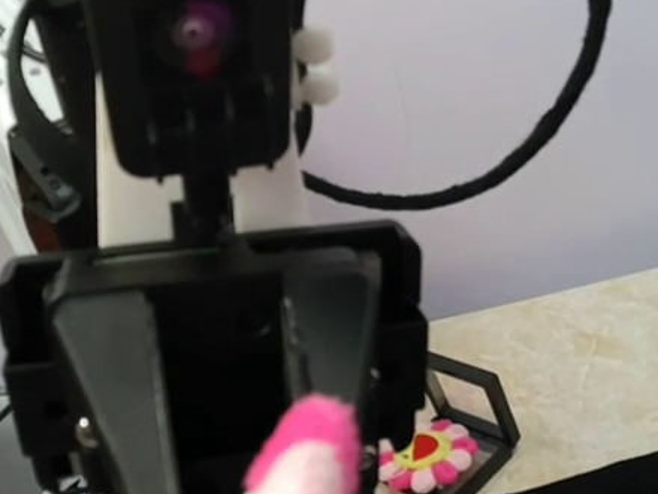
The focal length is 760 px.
Can you tell how far the spot at (88, 334) is from the camera?
5.7 inches
Can you tell how far the spot at (572, 142) is from the camera?
26.8 inches
Can you tell how far the spot at (586, 340) is from the camera?
24.1 inches
Can you tell how far the spot at (619, 104) is from the camera?
26.1 inches
Can you tell how far the spot at (592, 301) is from the camera?
26.0 inches
